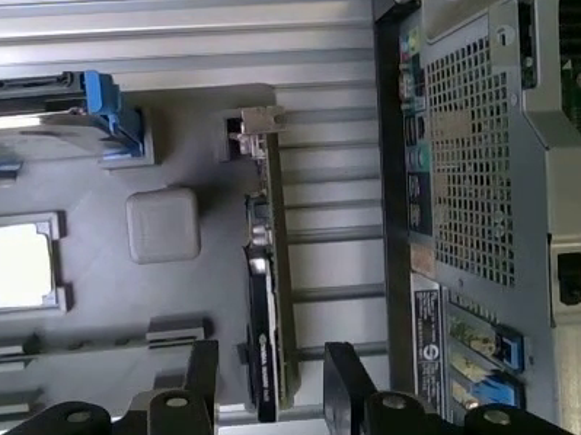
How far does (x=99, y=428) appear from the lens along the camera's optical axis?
0.10m

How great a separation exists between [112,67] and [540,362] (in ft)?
0.95

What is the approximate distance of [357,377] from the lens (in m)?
0.14

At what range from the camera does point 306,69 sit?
378 mm

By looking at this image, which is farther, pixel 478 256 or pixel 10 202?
pixel 10 202

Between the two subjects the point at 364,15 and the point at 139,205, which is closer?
the point at 139,205

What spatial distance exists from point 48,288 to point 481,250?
248 millimetres

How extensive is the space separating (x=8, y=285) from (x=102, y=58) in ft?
0.51

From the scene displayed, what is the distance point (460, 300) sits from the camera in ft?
1.02

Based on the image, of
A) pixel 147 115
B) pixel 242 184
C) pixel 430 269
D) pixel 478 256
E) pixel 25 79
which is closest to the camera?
pixel 25 79

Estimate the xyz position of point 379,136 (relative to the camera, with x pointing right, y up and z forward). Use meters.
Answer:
(0.056, 0.052, 0.370)

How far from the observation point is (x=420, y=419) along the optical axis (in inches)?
4.16

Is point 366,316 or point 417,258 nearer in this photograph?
point 417,258

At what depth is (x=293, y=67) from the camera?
37.7 centimetres

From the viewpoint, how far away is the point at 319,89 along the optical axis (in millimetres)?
380

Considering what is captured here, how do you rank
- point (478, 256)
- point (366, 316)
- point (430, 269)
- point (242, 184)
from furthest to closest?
1. point (366, 316)
2. point (242, 184)
3. point (430, 269)
4. point (478, 256)

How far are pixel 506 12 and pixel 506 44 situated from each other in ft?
0.04

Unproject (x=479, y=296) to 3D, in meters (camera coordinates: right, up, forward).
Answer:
(0.089, -0.037, 0.286)

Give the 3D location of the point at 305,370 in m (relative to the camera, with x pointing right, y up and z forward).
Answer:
(0.009, -0.102, 0.394)

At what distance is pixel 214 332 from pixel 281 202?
9.5cm

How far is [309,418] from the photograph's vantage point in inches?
15.60

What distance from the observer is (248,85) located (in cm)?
37.0

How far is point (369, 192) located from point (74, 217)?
0.19 metres
